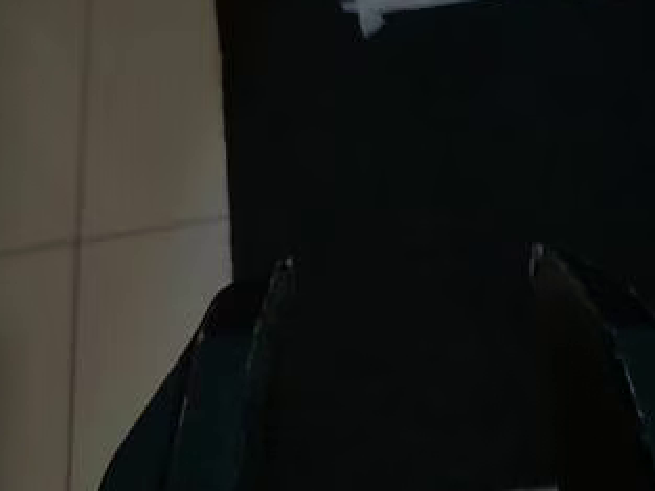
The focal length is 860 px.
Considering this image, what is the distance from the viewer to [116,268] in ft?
2.939

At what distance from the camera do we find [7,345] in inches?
34.25

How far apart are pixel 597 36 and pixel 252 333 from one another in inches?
37.92

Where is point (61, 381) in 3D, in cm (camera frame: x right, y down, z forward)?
(-25.5, 13.0, 84.6)

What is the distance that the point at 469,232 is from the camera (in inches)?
33.87

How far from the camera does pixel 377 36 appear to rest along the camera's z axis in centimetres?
100.3

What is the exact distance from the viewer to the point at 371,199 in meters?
0.895

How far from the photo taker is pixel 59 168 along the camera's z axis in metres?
0.964

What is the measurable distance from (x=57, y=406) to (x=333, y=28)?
1.711 feet

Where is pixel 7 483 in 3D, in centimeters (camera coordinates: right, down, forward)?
(-29.3, 21.7, 81.3)

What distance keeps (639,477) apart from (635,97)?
912 mm

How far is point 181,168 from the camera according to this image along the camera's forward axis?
94.4 centimetres

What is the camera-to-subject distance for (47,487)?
807 millimetres

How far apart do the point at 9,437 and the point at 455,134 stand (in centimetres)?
53.5

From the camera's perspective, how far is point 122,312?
0.871 meters

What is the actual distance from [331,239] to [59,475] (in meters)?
0.336

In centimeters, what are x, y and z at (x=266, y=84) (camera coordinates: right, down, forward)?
(-7.0, -18.6, 98.6)

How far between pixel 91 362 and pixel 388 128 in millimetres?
390
